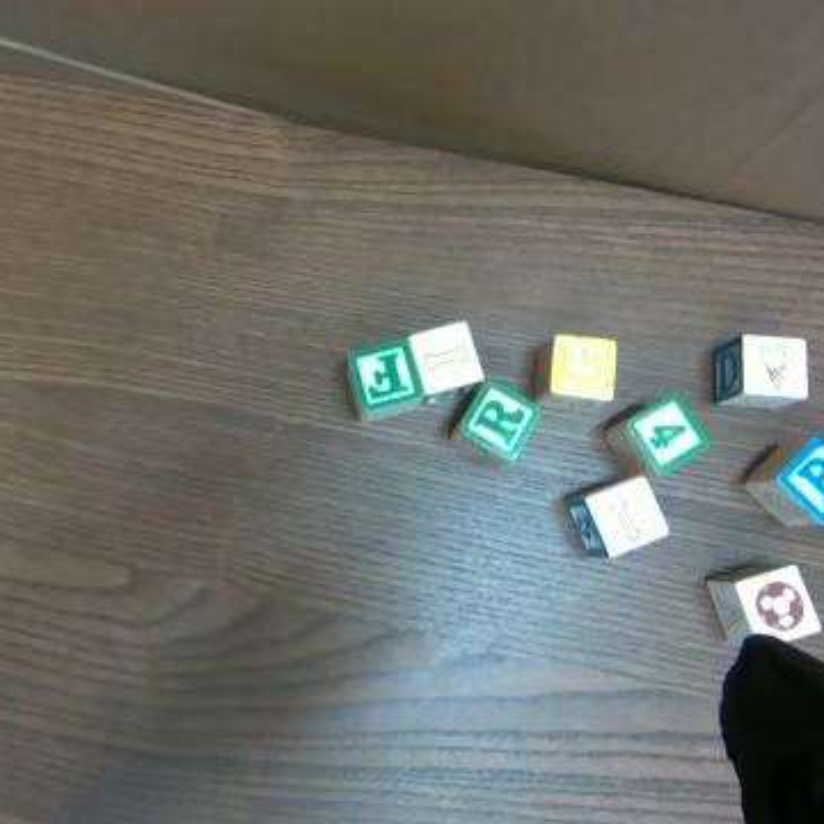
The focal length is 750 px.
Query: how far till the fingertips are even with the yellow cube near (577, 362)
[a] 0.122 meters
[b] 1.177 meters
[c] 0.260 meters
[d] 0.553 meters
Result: [c] 0.260 meters
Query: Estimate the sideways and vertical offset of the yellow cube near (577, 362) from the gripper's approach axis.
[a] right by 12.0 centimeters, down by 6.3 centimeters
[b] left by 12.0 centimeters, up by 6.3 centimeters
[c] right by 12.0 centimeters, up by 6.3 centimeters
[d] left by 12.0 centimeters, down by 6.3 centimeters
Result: [a] right by 12.0 centimeters, down by 6.3 centimeters
